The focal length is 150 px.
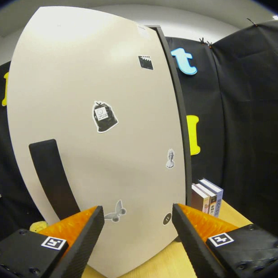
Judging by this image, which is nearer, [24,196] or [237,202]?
[24,196]

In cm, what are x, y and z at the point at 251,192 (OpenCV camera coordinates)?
(79.6, 42.0, 75.2)

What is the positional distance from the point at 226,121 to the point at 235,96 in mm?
229

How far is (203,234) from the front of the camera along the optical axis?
7.8cm

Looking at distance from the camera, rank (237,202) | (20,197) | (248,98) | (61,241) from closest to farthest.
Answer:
(61,241) → (20,197) → (248,98) → (237,202)

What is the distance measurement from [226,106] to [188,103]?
1.068 ft

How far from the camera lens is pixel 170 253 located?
413 mm

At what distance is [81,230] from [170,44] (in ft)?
3.951

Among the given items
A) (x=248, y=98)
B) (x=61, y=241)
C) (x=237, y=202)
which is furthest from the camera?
(x=237, y=202)

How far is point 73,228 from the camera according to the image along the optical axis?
0.296 feet

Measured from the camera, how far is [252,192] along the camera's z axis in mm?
740

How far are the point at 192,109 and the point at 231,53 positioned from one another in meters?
0.618

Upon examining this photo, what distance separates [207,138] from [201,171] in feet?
0.926

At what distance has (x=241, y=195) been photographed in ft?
2.734

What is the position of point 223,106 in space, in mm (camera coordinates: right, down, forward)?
(631, -284, 961)

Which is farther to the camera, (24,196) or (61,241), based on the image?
(24,196)

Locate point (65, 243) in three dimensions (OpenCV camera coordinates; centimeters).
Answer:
(-4.8, 7.7, 6.3)

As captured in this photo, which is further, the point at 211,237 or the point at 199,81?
the point at 199,81

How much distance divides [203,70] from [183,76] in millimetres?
207

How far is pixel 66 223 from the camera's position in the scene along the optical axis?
95 millimetres

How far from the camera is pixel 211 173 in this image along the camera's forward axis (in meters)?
1.007

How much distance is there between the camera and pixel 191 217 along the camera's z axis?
4.23 inches

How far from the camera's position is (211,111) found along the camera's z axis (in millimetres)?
945
